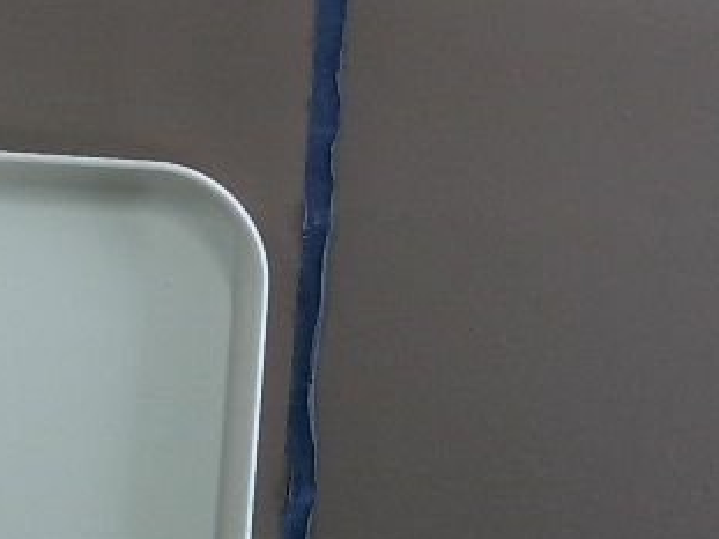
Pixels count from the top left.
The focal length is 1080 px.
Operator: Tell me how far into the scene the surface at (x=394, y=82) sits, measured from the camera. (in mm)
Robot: 324 millimetres
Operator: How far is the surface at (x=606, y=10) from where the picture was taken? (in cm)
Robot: 32.9 centimetres
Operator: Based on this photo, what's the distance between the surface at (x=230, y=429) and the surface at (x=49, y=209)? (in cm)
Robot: 8.4 centimetres
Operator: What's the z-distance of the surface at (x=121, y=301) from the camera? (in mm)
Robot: 316 millimetres
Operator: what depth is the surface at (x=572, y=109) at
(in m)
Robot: 0.328 metres
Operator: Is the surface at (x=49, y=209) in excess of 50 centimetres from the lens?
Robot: no
